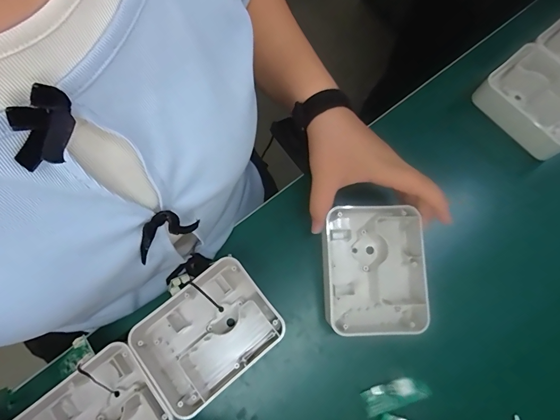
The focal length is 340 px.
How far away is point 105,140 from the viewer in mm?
205

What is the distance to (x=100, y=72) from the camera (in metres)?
0.187

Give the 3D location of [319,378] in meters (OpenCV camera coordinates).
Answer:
(0.041, 0.174, 0.353)

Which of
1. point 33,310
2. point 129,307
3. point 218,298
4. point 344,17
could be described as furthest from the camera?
point 344,17

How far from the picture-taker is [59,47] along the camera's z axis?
16.7 centimetres

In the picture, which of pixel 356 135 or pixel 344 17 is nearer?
pixel 356 135

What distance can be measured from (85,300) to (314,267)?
23.2cm

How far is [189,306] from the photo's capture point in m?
0.364

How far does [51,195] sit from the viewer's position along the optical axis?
0.191m

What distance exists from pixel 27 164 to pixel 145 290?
187 mm

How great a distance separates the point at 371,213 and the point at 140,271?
0.243 m

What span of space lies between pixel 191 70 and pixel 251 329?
0.257 m

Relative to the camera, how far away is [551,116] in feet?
1.431

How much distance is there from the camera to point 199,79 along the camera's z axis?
228 millimetres

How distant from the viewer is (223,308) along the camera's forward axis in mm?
366

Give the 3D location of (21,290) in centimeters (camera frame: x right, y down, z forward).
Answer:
(-16.1, 5.0, 21.3)

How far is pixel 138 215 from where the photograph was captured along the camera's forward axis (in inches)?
9.28

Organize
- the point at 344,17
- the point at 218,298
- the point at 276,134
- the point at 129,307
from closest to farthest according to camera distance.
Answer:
1. the point at 129,307
2. the point at 218,298
3. the point at 276,134
4. the point at 344,17

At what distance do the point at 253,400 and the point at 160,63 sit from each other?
1.046 feet

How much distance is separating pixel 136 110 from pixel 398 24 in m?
1.345

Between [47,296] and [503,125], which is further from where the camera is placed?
[503,125]

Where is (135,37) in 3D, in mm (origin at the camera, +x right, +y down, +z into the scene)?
(-81, -97, 192)

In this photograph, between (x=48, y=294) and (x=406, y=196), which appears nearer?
(x=48, y=294)
